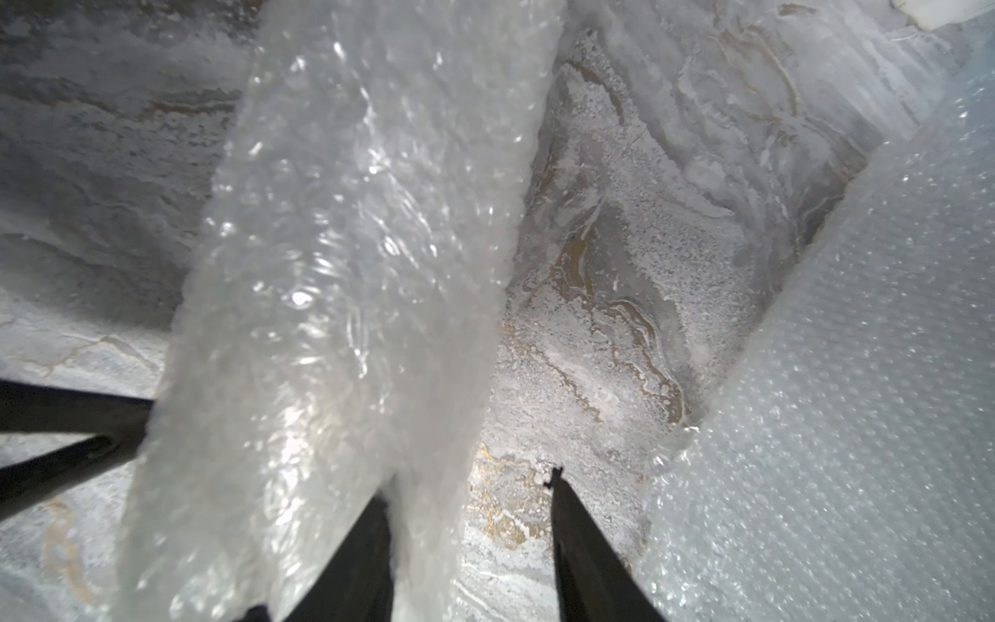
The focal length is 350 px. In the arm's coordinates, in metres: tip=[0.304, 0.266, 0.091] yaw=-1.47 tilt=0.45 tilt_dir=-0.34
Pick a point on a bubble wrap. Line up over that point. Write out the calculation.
Bubble wrap: pixel (824, 508)
Spot straight below the gripper: (453, 403)
Gap right in the picture ≈ 0.239 m
Gap up in the picture ≈ -0.077 m
Picture right, in the arm's axes = (cos(yaw), sin(yaw)) = (cos(-1.47), sin(-1.47)) = (0.101, -0.995)
Picture up, in the arm's axes = (-sin(yaw), cos(yaw)) = (0.995, 0.101)
Move = gap right × picture right + gap up × picture up = 0.239 × (0.101, -0.995) + (-0.077) × (0.995, 0.101) = (-0.052, -0.246) m
Target = tip + move = (0.304, 0.266) + (-0.052, -0.246) = (0.252, 0.020) m
Distance to move = √((-0.052)² + (-0.246)²) = 0.251 m
Lined up to begin with (within 0.02 m)? 0.251 ≥ 0.02, so no
